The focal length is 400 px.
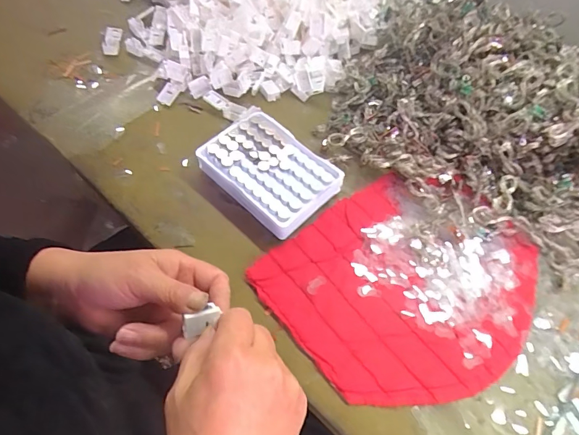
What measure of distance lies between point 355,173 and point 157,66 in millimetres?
293

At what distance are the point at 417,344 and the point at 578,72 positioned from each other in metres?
0.346

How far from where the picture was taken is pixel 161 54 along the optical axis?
526mm

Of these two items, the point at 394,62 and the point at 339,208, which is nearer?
the point at 339,208

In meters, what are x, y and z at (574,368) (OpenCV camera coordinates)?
(0.259, 0.137, 0.364)

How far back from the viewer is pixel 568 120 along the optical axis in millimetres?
429

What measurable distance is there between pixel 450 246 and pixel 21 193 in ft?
4.685

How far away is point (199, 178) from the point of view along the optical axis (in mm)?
436

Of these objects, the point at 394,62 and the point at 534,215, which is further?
the point at 394,62

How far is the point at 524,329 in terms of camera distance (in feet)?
1.242

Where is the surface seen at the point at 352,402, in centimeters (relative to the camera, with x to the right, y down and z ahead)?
(5.2, 15.4, 33.4)

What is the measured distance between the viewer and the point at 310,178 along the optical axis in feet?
1.398

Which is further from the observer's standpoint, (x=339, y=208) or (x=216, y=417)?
(x=339, y=208)

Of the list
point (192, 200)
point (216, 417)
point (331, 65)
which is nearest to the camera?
point (216, 417)

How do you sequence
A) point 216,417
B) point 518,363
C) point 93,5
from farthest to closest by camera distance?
1. point 93,5
2. point 518,363
3. point 216,417

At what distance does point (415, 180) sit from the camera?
44.0 centimetres

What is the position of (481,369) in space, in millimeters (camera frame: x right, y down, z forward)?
(170, 134, 354)

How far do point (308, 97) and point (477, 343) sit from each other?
35.1cm

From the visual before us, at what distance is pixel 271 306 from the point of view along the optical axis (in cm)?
37.1

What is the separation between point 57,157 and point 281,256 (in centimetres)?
125.5

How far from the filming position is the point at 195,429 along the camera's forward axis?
21.0 cm

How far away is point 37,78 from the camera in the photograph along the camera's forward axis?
508 millimetres

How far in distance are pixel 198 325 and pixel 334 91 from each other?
14.50 inches
